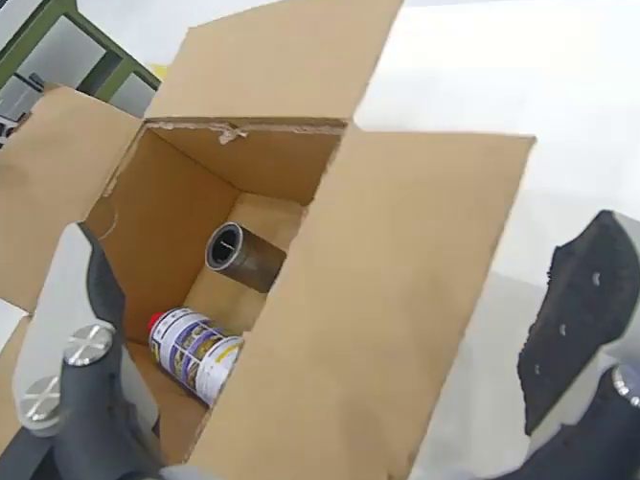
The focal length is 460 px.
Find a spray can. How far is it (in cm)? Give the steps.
Location: (195, 355)
Endpoints: (173, 377), (208, 318)
Apparent span = sqrt((208 - 173)**2 + (377 - 318)**2) = 69 px
Physical span ~ 6.1 cm
Depth = focal length * physical span / apparent span = 460 * 6.1 / 69 = 40.7 cm
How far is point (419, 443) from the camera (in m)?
0.166
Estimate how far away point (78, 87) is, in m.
1.848
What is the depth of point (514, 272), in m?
0.349
